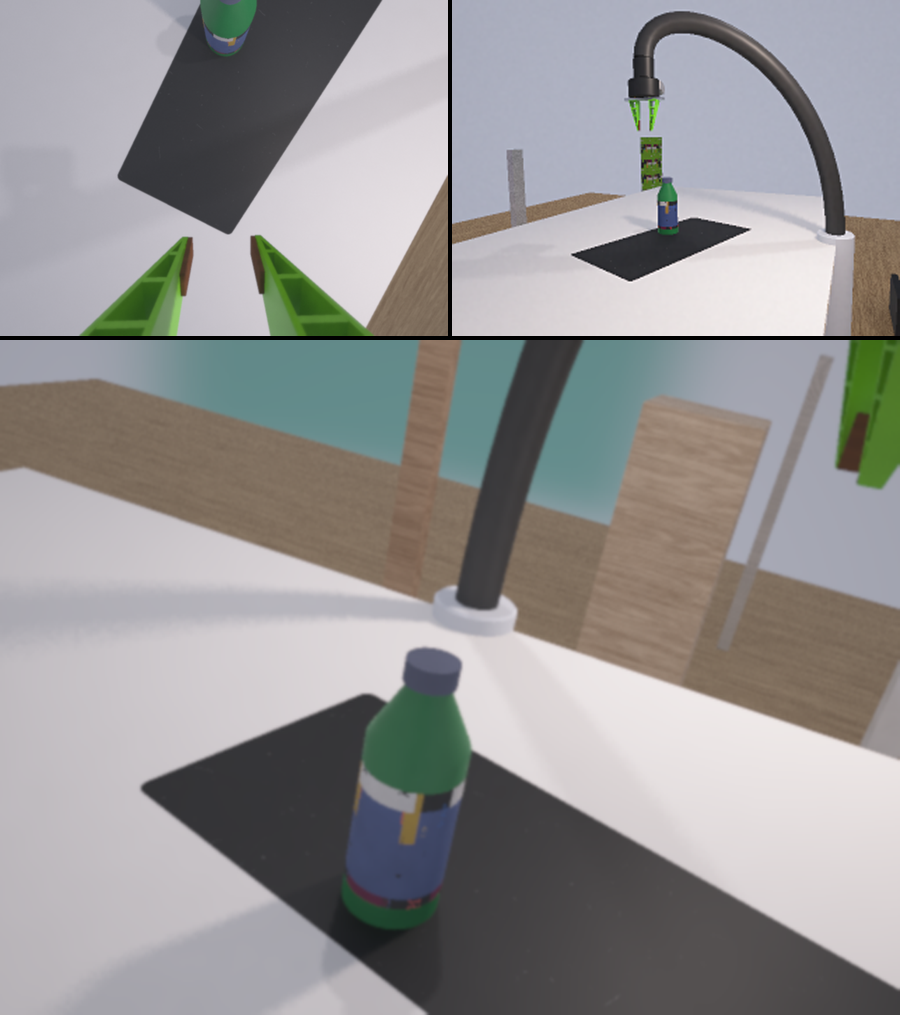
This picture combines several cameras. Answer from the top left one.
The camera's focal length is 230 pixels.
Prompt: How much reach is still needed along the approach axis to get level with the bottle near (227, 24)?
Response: 16.7 cm

